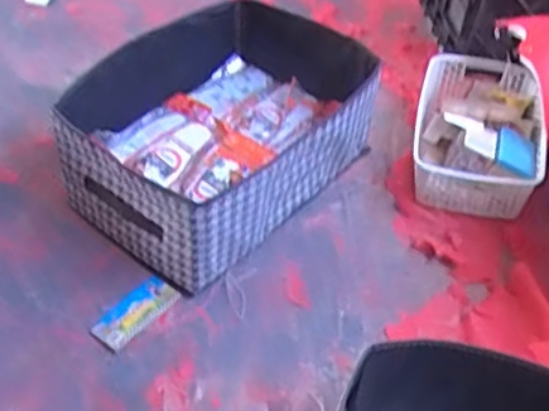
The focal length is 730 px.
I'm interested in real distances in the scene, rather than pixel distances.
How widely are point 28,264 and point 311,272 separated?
40.9cm

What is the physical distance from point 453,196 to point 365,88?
220 mm

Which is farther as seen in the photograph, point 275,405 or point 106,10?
point 106,10

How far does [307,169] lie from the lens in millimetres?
1058

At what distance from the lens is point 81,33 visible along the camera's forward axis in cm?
137.8

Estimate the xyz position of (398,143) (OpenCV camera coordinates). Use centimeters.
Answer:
(21.3, -10.8, 126.9)

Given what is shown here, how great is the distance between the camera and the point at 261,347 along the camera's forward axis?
3.204 feet

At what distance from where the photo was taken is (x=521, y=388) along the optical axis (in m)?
0.78

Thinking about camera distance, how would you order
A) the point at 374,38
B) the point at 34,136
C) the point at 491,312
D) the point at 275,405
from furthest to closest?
the point at 374,38, the point at 34,136, the point at 491,312, the point at 275,405

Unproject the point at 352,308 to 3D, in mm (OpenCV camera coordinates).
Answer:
(110, 145, 1033)

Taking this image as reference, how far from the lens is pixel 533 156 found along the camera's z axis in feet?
3.73

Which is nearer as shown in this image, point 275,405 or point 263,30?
point 275,405

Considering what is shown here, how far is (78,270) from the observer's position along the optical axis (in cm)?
104.8

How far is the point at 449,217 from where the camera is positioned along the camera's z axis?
1.15 m

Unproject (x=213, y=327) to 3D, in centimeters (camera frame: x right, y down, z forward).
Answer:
(-8.2, 16.5, 98.8)

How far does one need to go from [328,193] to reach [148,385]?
16.74 inches

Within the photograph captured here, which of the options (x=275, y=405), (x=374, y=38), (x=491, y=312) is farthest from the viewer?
(x=374, y=38)

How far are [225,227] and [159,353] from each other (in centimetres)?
18.9

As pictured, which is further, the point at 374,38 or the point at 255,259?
the point at 374,38

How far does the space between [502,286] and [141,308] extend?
50.9cm

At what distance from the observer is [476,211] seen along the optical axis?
3.772ft

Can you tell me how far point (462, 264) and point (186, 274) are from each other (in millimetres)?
404

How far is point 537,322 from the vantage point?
99.5 centimetres
